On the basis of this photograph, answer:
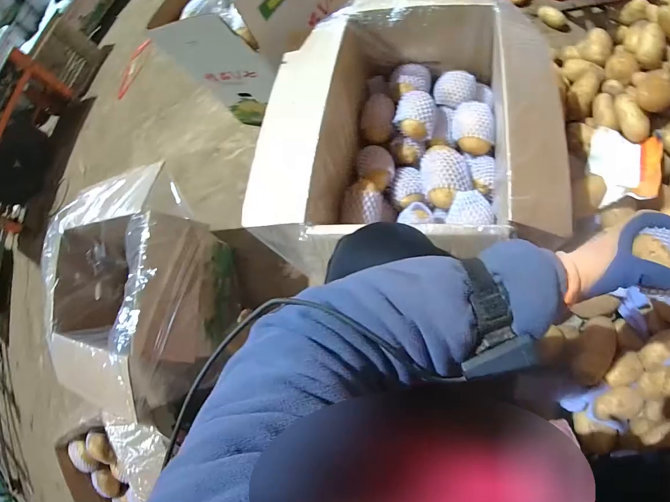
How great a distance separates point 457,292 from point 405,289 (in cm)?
4.3

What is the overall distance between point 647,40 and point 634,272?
0.759 metres

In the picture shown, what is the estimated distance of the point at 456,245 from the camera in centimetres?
45.9

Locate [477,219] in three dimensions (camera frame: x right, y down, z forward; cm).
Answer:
(23.2, -5.3, 55.0)

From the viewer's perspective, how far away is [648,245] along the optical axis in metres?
0.257

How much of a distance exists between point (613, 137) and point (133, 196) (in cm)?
103.0

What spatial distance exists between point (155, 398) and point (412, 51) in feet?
2.930

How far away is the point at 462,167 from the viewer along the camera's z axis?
606 mm

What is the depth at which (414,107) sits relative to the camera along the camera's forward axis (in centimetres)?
63.4

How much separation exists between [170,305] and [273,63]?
1.794ft

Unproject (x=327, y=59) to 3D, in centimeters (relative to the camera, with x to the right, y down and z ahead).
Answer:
(-2.9, -34.2, 58.0)

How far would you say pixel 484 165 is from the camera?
62.0cm

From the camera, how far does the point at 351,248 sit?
1.381ft

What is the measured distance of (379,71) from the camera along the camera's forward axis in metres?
0.693

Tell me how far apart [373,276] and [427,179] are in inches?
15.23

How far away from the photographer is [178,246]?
0.676 m

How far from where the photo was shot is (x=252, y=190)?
0.587 metres

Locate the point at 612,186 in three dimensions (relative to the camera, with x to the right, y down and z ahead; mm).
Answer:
(540, -135, 541)
